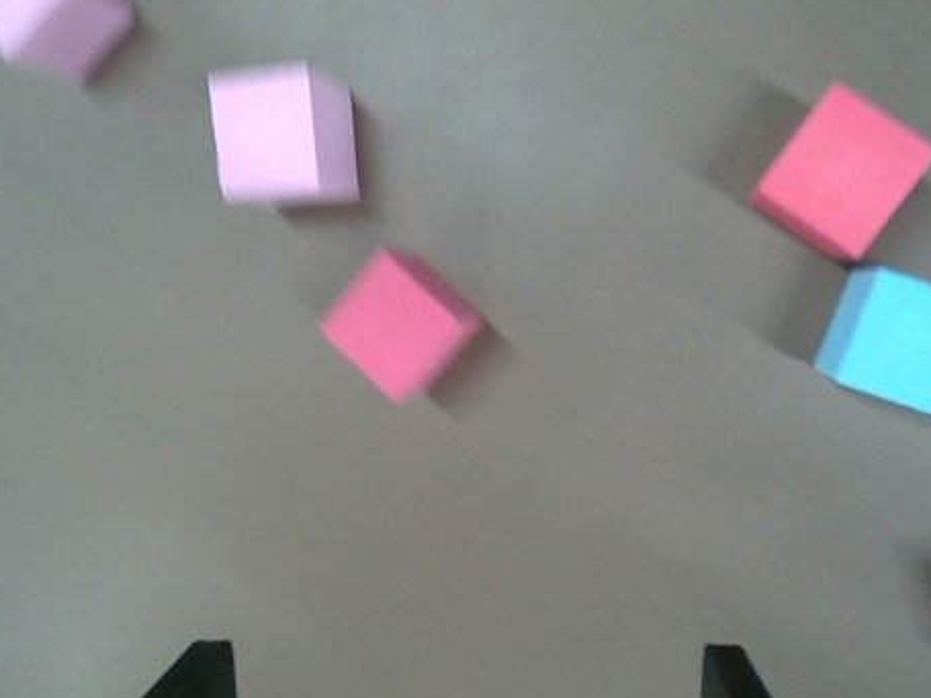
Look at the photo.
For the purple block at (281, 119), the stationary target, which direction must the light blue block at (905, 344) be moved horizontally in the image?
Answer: Left
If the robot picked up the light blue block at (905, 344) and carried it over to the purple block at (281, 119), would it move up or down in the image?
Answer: Up
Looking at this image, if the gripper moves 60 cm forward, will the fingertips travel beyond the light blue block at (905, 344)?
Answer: Yes
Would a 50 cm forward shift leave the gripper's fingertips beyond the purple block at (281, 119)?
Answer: Yes
